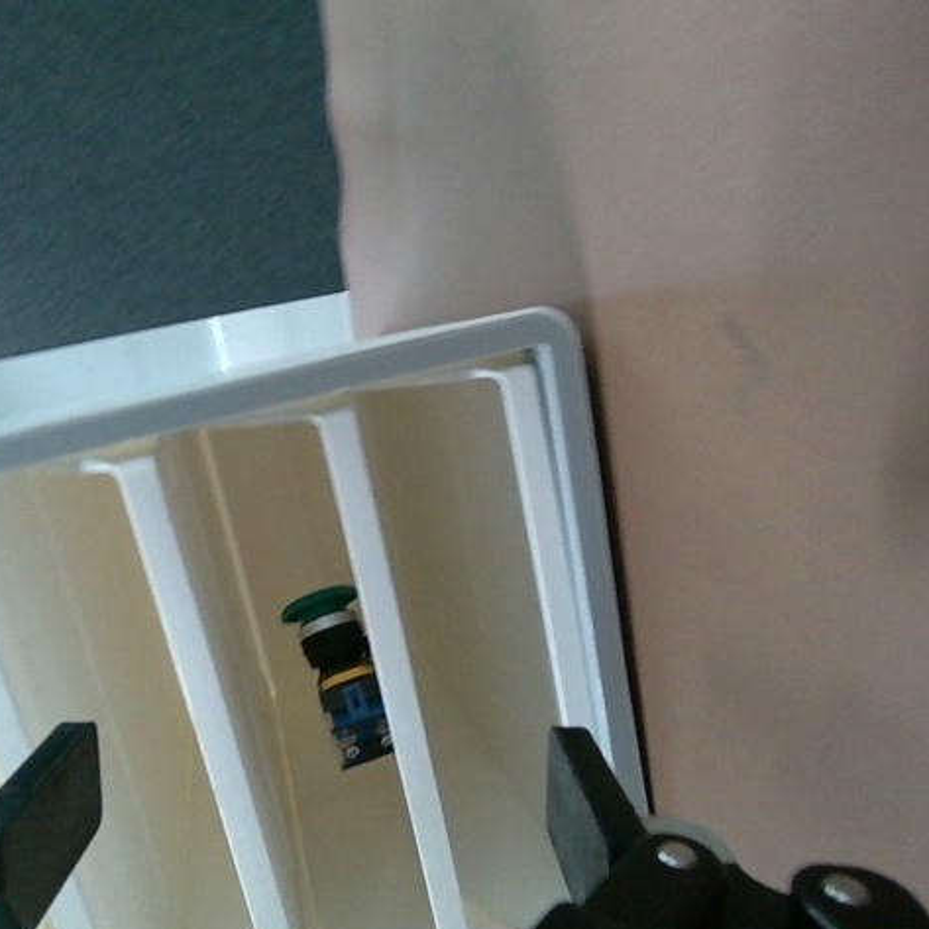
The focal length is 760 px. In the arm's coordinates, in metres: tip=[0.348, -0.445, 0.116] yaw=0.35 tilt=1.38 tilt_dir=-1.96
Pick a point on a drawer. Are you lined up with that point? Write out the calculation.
Drawer: at (385, 649)
Going straight down, the gripper lands at: (814, 616)
Gap right in the picture ≈ -0.060 m
Gap up in the picture ≈ -0.080 m
Picture right, in the arm's axes = (cos(yaw), sin(yaw)) = (cos(0.35), sin(0.35)) = (0.939, 0.343)
Picture up, in the arm's axes = (-sin(yaw), cos(yaw)) = (-0.343, 0.939)
Move = gap right * picture right + gap up * picture up = -0.060 * (0.939, 0.343) + (-0.080) * (-0.343, 0.939) = (-0.029, -0.096) m
Target = tip + move = (0.348, -0.445) + (-0.029, -0.096) = (0.319, -0.541) m
Length of the move = sqrt((-0.029)^2 + (-0.096)^2) = 0.100 m
Lined up (within 0.02 m)? 0.100 >= 0.02, so no
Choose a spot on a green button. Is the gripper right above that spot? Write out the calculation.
Green button: at (332, 660)
Going straight down, the gripper lands at: (814, 616)
Gap right in the picture ≈ -0.093 m
Gap up in the picture ≈ -0.150 m
Picture right, in the arm's axes = (cos(yaw), sin(yaw)) = (cos(0.35), sin(0.35)) = (0.939, 0.343)
Picture up, in the arm's axes = (-sin(yaw), cos(yaw)) = (-0.343, 0.939)
Move = gap right * picture right + gap up * picture up = -0.093 * (0.939, 0.343) + (-0.150) * (-0.343, 0.939) = (-0.036, -0.173) m
Target = tip + move = (0.348, -0.445) + (-0.036, -0.173) = (0.312, -0.618) m
Length of the move = sqrt((-0.036)^2 + (-0.173)^2) = 0.177 m
Lined up (within 0.02 m)? 0.177 >= 0.02, so no
